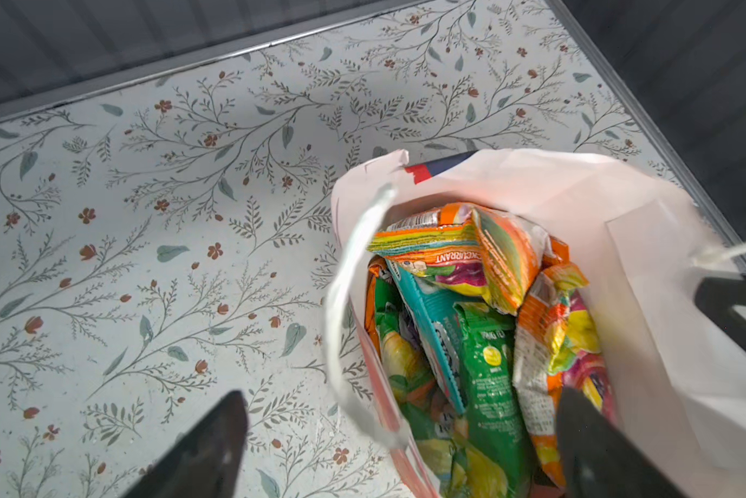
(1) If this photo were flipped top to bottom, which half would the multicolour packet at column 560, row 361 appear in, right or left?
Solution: right
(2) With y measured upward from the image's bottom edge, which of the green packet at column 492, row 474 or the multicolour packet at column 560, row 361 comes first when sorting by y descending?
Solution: the multicolour packet
